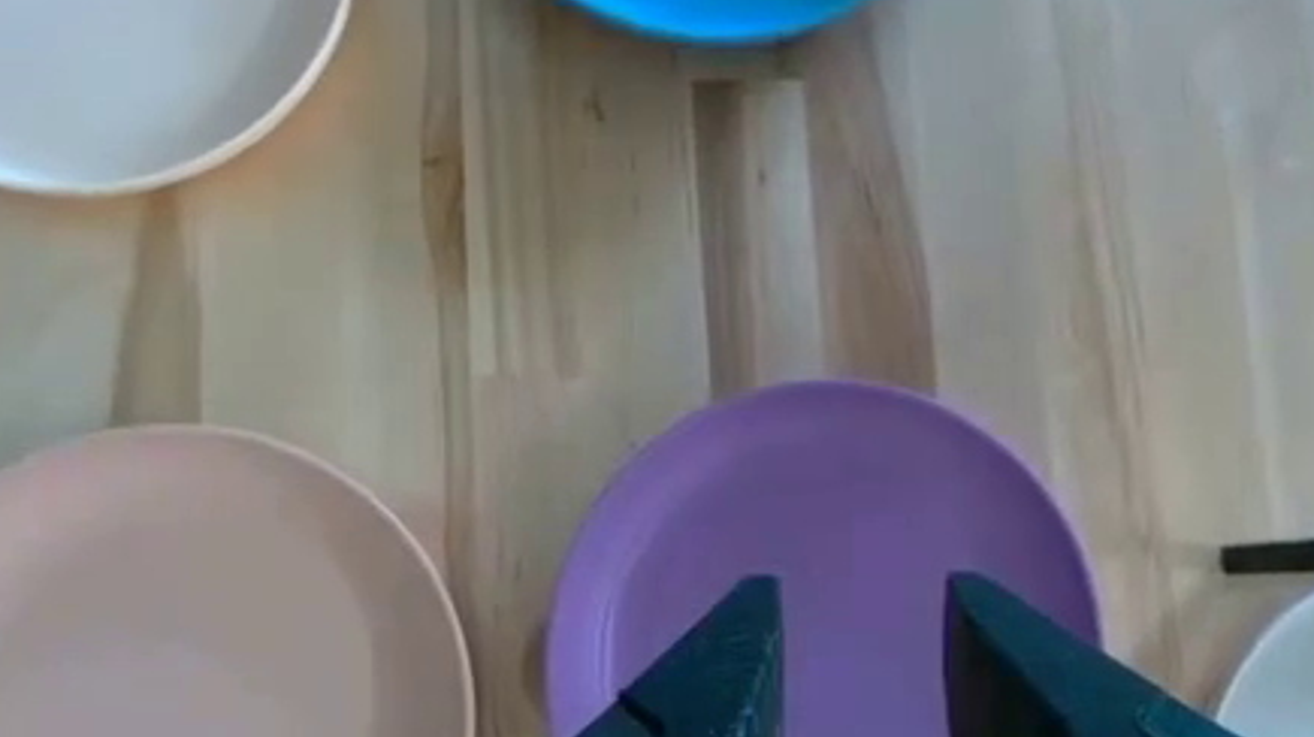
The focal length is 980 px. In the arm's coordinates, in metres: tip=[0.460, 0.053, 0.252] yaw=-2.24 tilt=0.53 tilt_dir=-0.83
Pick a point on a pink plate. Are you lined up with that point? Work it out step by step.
Pink plate: at (149, 644)
Where the gripper would land: (739, 610)
Gap right in the picture ~ -0.202 m
Gap up in the picture ~ -0.012 m
Picture right, in the arm's axes = (cos(yaw), sin(yaw)) = (cos(-2.24), sin(-2.24)) = (-0.620, -0.784)
Picture up, in the arm's axes = (-sin(yaw), cos(yaw)) = (0.784, -0.620)
Move = gap right * picture right + gap up * picture up = -0.202 * (-0.620, -0.784) + (-0.012) * (0.784, -0.620) = (0.116, 0.166) m
New position = tip + move = (0.460, 0.053) + (0.116, 0.166) = (0.576, 0.219) m
Distance to move = sqrt(0.116**2 + 0.166**2) = 0.203 m
Lined up (within 0.02 m)? 0.203 >= 0.02, so no
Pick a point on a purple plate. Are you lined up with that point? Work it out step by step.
Purple plate: at (829, 487)
Where the gripper would land: (739, 610)
Gap right in the picture ~ 0.033 m
Gap up in the picture ~ 0.045 m
Picture right, in the arm's axes = (cos(yaw), sin(yaw)) = (cos(-2.24), sin(-2.24)) = (-0.620, -0.784)
Picture up, in the arm's axes = (-sin(yaw), cos(yaw)) = (0.784, -0.620)
Move = gap right * picture right + gap up * picture up = 0.033 * (-0.620, -0.784) + 0.045 * (0.784, -0.620) = (0.015, -0.054) m
New position = tip + move = (0.460, 0.053) + (0.015, -0.054) = (0.475, -0.001) m
Distance to move = sqrt(0.015**2 + (-0.054)**2) = 0.056 m
Lined up (within 0.02 m)? 0.056 >= 0.02, so no
